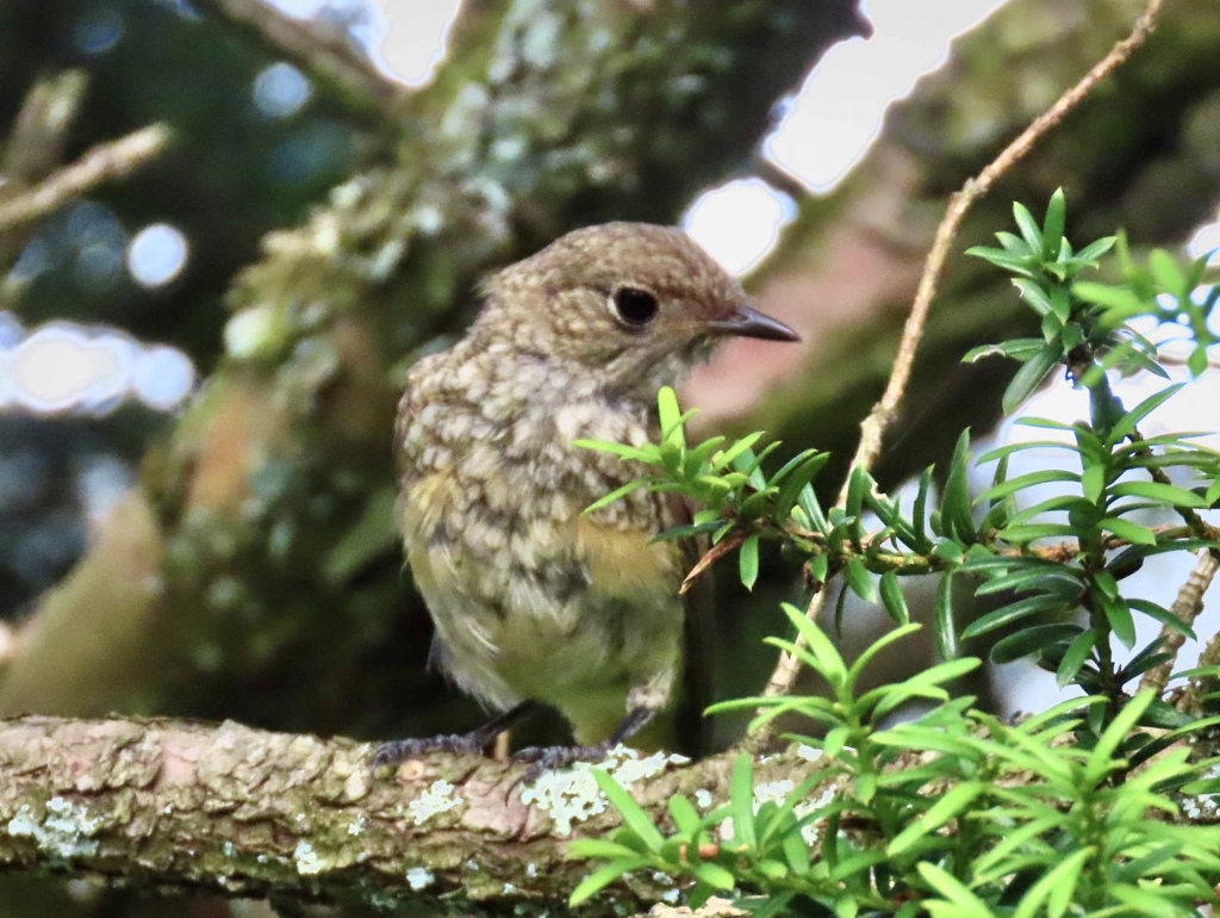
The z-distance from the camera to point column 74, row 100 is 40.2 centimeters.
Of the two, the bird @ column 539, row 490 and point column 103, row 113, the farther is point column 103, row 113.
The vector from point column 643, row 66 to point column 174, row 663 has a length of 16.1 centimeters.
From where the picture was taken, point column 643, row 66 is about 39.0 centimeters away.
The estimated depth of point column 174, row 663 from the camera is 40.4 centimeters.
